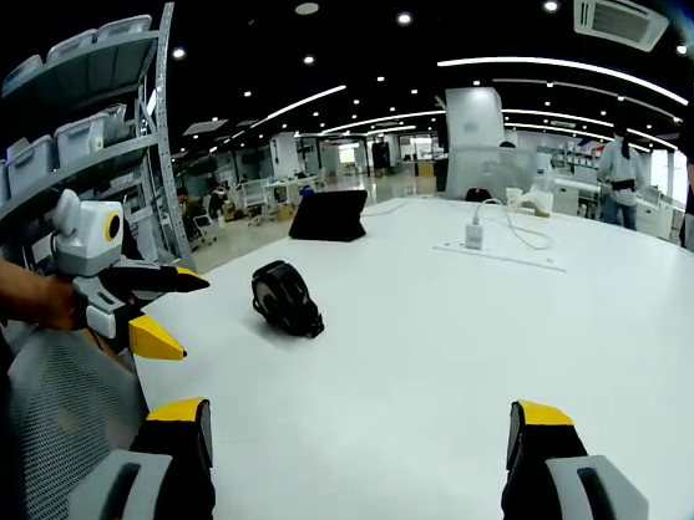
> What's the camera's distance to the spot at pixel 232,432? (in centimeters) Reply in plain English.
The estimated depth of the spot at pixel 232,432 from the camera is 18.8 cm.
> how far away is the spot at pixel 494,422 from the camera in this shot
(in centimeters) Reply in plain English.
The z-distance from the camera to the spot at pixel 494,422 is 16.2 cm.
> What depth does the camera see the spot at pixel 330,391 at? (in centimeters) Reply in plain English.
Seen from the camera, the spot at pixel 330,391 lies at a depth of 23.1 cm.
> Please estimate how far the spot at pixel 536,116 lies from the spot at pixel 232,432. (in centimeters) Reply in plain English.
The segment joining the spot at pixel 536,116 and the spot at pixel 232,432 has a length of 712.2 cm.
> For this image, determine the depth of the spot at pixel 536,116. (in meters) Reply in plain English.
The distance between the lens and the spot at pixel 536,116 is 4.333 m.
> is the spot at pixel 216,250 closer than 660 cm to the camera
Yes.
